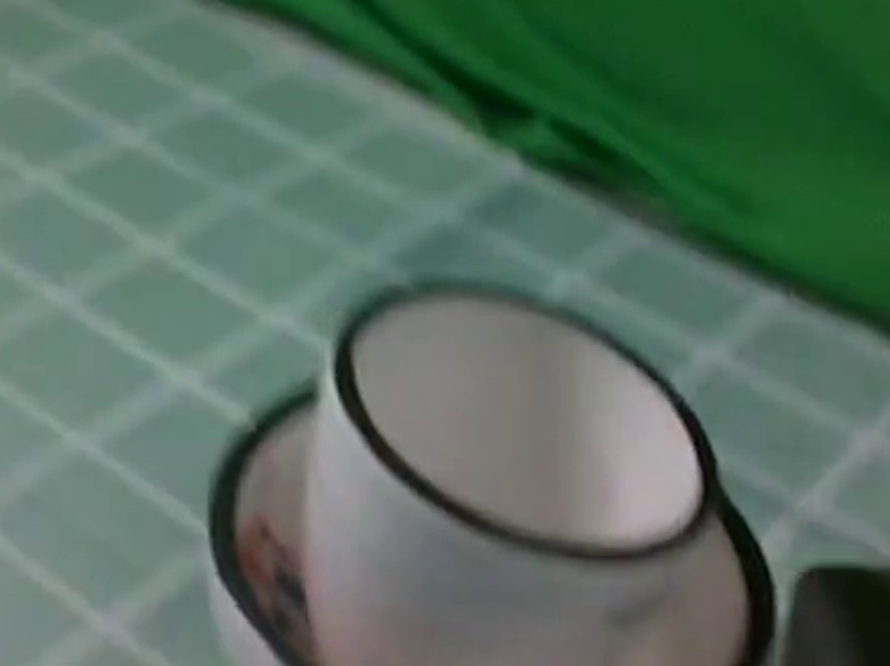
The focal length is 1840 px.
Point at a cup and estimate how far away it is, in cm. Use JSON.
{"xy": [510, 469], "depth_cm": 39.1}
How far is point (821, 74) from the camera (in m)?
0.550
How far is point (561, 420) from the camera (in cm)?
38.7
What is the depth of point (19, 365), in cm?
48.7
